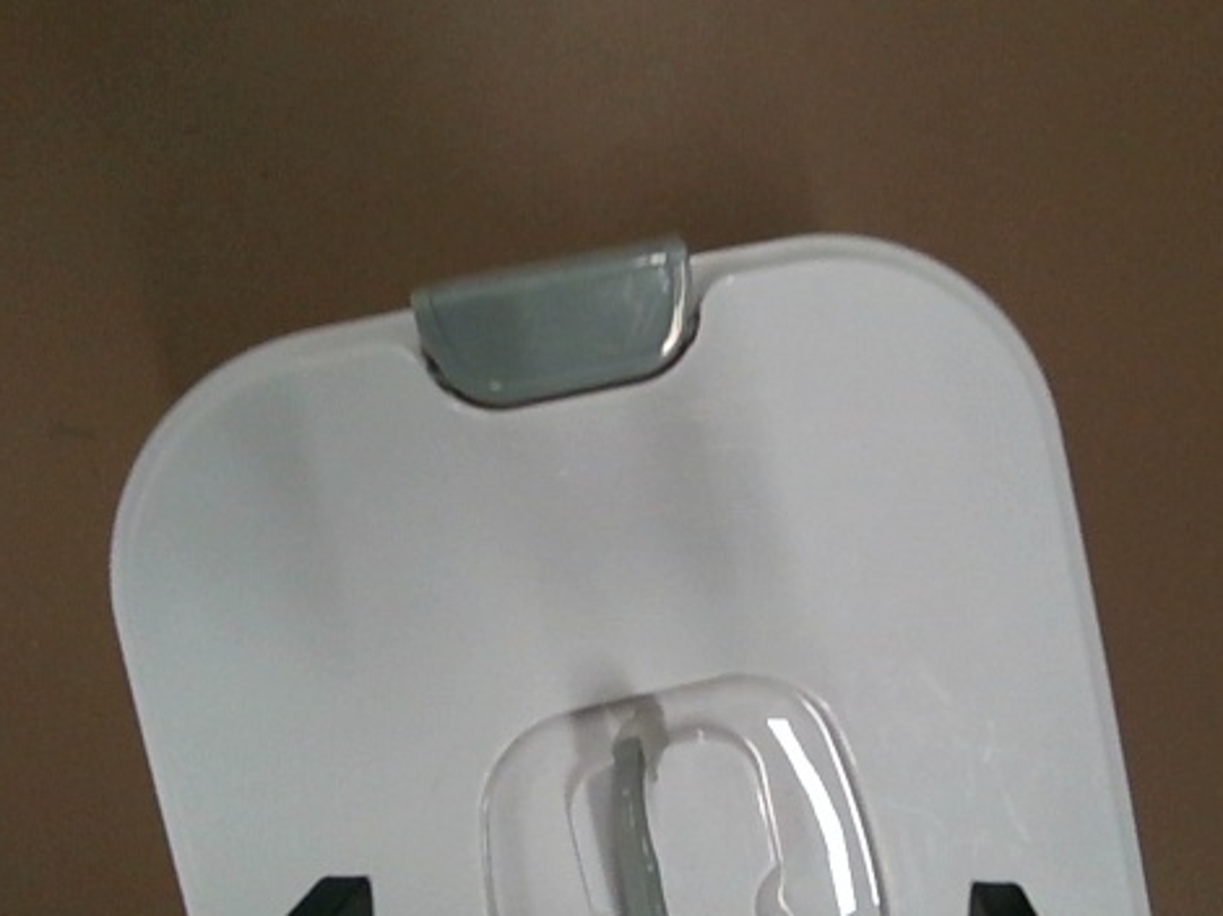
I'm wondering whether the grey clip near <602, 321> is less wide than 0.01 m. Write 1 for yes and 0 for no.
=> 0
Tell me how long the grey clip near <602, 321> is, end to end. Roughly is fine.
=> Around 0.06 m.
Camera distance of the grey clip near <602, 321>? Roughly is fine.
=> Around 0.23 m.
